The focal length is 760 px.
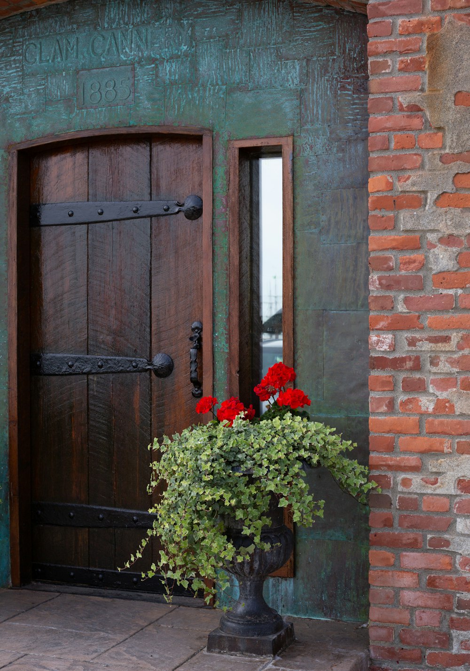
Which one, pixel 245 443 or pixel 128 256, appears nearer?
pixel 245 443

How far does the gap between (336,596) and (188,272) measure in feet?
5.17

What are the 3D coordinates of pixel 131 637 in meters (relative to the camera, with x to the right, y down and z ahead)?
(-0.41, 1.21, 3.03)

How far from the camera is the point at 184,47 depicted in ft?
11.4

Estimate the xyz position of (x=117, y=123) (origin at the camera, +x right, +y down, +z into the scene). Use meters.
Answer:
(-0.55, -0.99, 3.55)

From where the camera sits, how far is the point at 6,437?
12.2 ft

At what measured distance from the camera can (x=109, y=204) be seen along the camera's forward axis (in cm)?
364

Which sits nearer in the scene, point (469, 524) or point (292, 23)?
point (469, 524)

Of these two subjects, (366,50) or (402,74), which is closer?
(402,74)

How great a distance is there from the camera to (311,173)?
3.29 metres

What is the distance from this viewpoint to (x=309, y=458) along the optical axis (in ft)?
9.07

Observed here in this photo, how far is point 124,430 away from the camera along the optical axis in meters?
3.64

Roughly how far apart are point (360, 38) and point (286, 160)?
23.4 inches

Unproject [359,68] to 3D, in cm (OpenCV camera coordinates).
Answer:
(53, -114, 324)

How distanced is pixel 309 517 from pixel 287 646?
558mm

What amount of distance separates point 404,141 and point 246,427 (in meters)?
1.19

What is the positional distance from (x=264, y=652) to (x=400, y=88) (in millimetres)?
2114

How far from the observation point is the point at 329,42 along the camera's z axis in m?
3.28

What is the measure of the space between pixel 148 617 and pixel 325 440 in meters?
1.21

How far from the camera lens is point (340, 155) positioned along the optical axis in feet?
10.7

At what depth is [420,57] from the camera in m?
2.72
